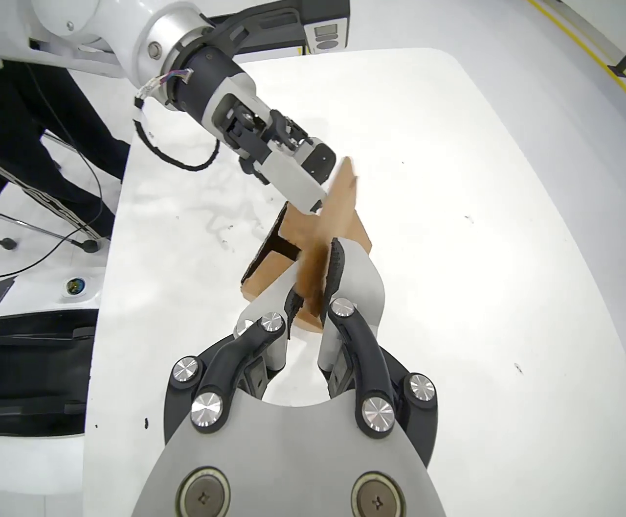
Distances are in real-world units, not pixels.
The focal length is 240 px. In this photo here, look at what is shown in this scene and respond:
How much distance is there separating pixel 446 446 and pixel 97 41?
45.4cm

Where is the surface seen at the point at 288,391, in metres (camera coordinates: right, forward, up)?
(-0.015, 0.226, -0.137)

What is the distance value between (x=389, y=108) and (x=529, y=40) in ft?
7.770

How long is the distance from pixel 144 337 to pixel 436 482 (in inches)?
12.41

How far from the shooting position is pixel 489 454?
19.7 cm

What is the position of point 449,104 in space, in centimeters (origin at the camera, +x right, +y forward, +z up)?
(24.1, 37.0, 23.7)

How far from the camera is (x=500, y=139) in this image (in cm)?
33.9

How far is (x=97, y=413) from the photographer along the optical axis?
0.221 metres

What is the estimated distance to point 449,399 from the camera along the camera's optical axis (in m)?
0.217

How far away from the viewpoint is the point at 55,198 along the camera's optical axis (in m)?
0.674

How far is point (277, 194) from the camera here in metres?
0.316

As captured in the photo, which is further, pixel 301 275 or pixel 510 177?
pixel 510 177

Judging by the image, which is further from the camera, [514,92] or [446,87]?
[514,92]

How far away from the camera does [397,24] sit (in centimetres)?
159.7

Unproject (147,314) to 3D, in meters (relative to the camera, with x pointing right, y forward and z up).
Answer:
(-0.171, 0.259, -0.072)

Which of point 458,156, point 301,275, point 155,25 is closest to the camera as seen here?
point 301,275

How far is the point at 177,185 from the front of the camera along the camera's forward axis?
327mm

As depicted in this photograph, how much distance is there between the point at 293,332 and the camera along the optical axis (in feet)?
0.811

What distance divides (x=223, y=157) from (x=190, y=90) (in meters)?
0.175

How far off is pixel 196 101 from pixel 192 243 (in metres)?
0.166

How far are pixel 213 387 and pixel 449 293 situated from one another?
0.884 ft

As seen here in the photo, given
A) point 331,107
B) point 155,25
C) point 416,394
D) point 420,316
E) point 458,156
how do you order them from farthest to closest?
point 331,107 → point 458,156 → point 420,316 → point 155,25 → point 416,394

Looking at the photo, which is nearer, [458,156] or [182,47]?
[182,47]
